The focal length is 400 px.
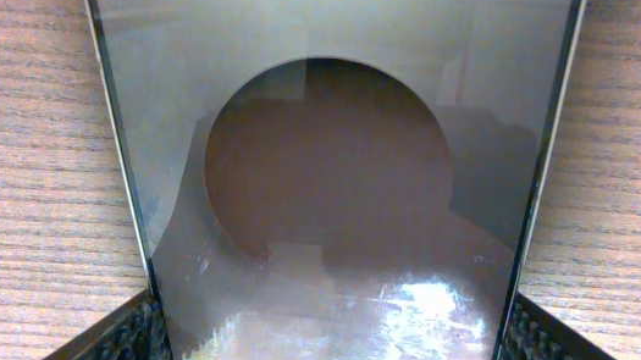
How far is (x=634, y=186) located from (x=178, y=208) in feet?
0.308

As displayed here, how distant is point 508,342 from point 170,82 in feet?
0.274

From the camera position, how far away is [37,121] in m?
0.082

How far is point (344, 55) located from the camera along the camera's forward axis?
68 mm

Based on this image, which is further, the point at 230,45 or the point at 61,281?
the point at 61,281

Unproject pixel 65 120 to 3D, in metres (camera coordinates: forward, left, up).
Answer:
(0.081, 0.051, 0.012)

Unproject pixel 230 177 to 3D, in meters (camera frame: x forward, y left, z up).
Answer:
(0.078, 0.017, 0.001)

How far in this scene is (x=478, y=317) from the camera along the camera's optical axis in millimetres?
85

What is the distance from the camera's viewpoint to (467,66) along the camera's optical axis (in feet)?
0.222

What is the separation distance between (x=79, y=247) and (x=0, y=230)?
1.8 centimetres

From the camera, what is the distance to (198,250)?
84 millimetres

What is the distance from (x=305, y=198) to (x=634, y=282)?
7.9 cm

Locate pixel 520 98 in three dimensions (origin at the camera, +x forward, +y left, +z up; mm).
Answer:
(70, -36, 15)

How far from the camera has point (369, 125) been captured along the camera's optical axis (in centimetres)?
7.2

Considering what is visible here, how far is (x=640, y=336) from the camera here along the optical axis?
9.5 cm

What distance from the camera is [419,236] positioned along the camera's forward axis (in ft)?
0.261

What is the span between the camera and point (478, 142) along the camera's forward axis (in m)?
0.072

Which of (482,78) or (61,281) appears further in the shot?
(61,281)

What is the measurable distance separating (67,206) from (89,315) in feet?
0.102

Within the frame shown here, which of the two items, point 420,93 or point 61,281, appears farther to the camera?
point 61,281
